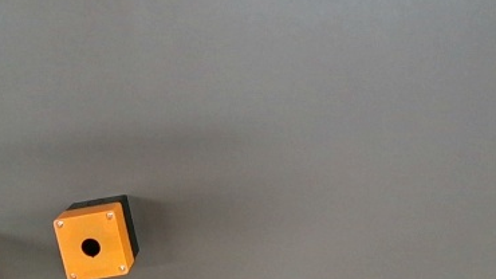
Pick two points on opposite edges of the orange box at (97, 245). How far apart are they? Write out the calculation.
Actual span ~ 8.9 cm
Edge pixels: (88, 202), (104, 276)
Apparent span = sqrt((104 - 88)**2 + (276 - 202)**2) = 76 px
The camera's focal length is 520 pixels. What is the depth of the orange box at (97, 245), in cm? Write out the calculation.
Depth = focal length * actual span / apparent span = 520 * 8.9 / 76 = 60.9 cm
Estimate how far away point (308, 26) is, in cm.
60.6
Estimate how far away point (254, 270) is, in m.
0.657
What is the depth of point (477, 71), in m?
0.611
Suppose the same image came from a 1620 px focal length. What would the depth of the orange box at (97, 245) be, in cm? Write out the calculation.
Depth = focal length * actual span / apparent span = 1620 * 8.9 / 76 = 189.7 cm
